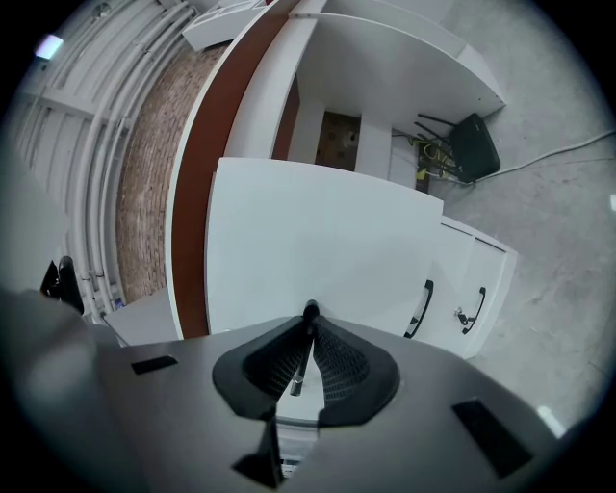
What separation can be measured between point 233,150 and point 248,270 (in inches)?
7.51

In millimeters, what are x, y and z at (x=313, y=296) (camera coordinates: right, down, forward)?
(4, 41, 111)

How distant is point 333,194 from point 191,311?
248 mm

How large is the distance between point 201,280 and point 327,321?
20.5cm

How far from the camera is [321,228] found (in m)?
0.104

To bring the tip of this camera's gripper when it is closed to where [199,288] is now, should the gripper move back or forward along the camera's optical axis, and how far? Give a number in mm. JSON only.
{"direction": "forward", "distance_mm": 83}

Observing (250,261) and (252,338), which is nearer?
(252,338)

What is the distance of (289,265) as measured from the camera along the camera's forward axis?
0.353 feet

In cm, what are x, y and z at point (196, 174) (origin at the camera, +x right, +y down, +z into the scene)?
(-14.3, -8.9, 14.8)

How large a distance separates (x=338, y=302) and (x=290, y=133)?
66.4 cm

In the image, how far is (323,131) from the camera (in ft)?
2.073

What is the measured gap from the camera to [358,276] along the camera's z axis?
0.110 metres

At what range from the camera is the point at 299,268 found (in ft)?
0.354

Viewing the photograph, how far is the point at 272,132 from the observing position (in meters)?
0.179

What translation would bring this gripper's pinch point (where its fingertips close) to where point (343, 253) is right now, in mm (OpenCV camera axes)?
(33, -46, 1)

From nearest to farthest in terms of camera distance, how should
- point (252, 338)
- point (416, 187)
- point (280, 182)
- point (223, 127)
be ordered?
point (252, 338) < point (280, 182) < point (223, 127) < point (416, 187)

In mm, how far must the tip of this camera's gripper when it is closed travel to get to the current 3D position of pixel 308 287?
21

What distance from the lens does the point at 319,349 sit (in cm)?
9.0

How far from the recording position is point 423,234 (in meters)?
0.108

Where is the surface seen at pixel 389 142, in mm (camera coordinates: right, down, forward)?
(360, -454, 522)

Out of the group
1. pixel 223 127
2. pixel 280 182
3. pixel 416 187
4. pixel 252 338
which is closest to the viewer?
pixel 252 338

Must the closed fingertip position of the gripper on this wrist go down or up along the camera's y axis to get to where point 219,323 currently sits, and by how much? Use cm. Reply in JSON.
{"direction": "down", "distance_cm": 1.9}

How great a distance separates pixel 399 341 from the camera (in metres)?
0.063

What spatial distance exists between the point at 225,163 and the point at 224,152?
0.430 ft

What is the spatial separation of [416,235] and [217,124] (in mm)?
277

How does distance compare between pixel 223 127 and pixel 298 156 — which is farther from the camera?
pixel 298 156

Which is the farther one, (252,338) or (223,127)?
(223,127)
